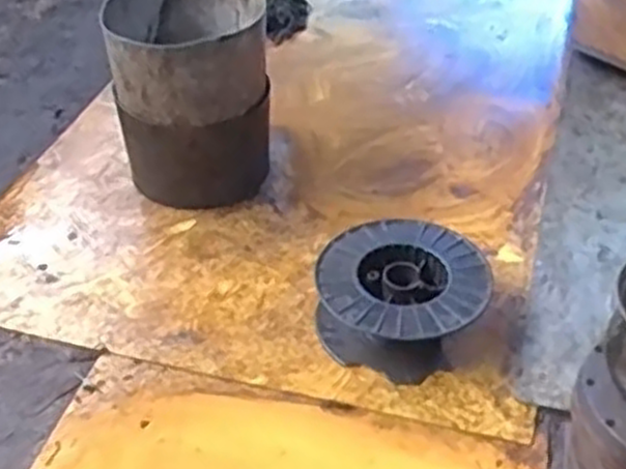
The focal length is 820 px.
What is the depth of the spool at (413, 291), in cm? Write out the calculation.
Edges: (316, 292), (492, 292)
Actual size ≈ 25.9 cm
Size in pixels = 492 − 316 = 176 px
Distance from the camera = focal length × actual size ÷ size in pixels = 820 × 25.9 ÷ 176 = 120.7 cm
